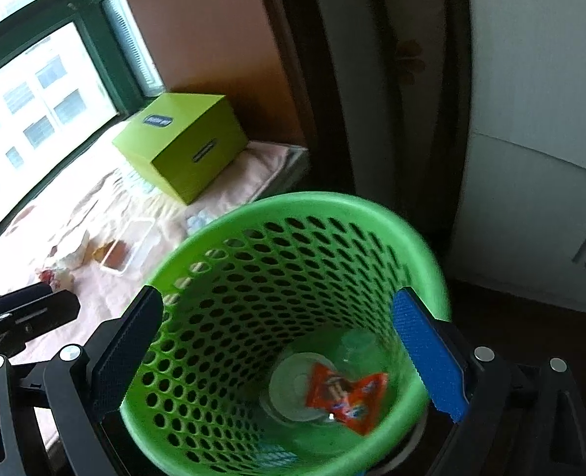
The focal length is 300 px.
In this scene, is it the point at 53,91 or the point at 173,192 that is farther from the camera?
the point at 53,91

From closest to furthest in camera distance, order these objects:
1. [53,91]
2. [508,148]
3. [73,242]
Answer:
[73,242] < [508,148] < [53,91]

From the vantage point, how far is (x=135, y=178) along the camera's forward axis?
19.72 inches

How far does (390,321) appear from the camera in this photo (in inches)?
11.97

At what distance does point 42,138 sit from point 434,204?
1165 mm

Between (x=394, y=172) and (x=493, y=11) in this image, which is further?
(x=394, y=172)

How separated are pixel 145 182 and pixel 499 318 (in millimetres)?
925

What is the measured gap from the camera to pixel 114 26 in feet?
2.08

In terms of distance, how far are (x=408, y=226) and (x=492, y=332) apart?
2.309 feet

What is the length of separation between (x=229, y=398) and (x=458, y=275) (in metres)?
0.70

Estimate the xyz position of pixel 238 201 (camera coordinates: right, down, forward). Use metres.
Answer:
(-0.067, -0.045, 0.365)

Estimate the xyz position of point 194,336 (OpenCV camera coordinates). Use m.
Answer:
(-0.107, 0.110, 0.309)

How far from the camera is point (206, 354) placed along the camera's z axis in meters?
0.32

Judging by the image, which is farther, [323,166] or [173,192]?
[323,166]

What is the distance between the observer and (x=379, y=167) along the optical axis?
650 mm

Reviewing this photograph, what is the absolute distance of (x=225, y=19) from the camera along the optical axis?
296mm

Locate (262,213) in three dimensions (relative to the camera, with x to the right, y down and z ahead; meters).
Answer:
(-0.031, -0.025, 0.305)

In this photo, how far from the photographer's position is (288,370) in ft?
1.16

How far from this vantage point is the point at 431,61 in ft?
1.55

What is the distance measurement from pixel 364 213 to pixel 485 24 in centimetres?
36.3

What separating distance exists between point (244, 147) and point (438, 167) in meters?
0.49

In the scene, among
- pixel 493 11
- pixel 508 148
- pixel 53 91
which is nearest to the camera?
pixel 493 11

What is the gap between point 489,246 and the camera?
2.025ft
